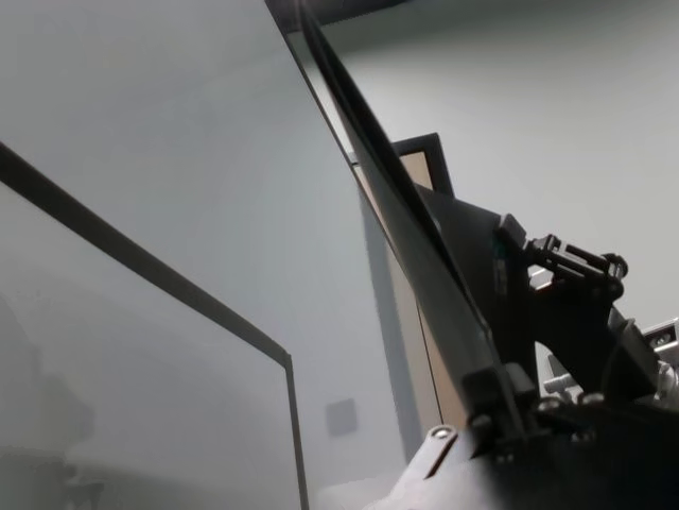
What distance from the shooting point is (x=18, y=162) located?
23.3 cm

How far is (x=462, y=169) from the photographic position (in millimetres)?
1904

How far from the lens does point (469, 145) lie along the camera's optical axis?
193.1 cm

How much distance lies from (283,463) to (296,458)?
2.6 cm

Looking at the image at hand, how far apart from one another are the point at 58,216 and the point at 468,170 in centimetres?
173.7

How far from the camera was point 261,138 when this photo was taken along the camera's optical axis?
55.1 centimetres

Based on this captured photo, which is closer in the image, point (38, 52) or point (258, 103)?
point (38, 52)

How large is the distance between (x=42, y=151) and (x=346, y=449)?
0.408m

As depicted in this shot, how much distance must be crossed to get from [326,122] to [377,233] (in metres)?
0.293

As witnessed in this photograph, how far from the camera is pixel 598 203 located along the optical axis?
1.792 m

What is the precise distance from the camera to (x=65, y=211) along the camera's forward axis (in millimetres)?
253

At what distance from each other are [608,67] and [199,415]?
196.7cm

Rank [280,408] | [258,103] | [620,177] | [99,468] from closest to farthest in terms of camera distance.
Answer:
[99,468] → [280,408] → [258,103] → [620,177]

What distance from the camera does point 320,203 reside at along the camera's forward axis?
733mm

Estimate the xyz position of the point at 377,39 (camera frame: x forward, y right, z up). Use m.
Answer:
(2.138, 0.100, 0.756)

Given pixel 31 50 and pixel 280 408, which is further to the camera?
pixel 280 408

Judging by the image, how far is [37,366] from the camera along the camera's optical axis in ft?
0.720

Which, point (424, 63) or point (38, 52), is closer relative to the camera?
point (38, 52)

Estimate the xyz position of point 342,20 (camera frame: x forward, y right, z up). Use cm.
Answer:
(218.3, -1.7, 83.6)

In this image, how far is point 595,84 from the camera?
6.362ft

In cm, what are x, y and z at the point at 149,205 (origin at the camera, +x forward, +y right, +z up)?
(32.2, -9.9, 3.1)

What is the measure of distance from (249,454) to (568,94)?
1841 millimetres

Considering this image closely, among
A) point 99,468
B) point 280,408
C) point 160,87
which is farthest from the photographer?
point 280,408
